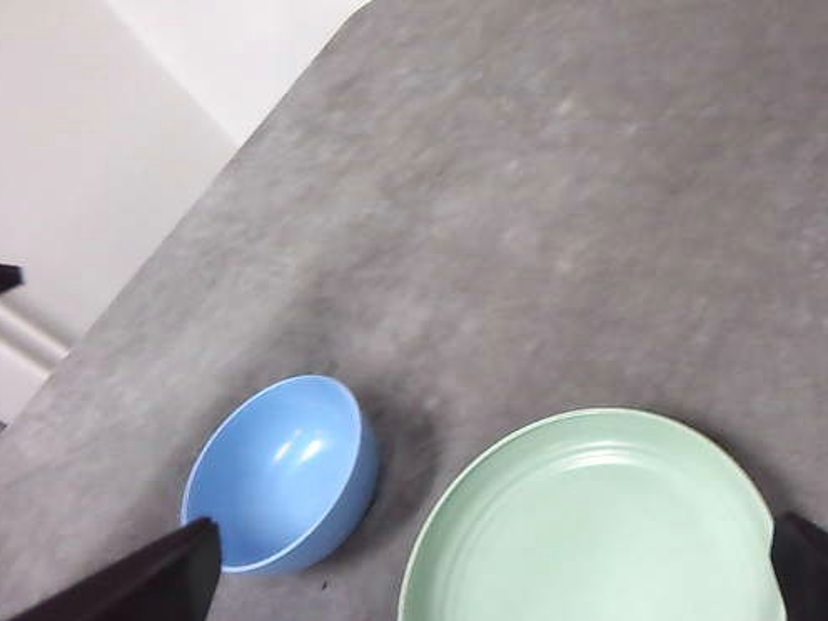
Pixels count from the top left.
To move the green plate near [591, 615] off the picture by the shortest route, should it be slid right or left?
Right
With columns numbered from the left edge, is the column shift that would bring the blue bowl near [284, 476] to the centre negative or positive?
Positive
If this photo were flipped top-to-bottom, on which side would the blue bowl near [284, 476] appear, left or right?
Left
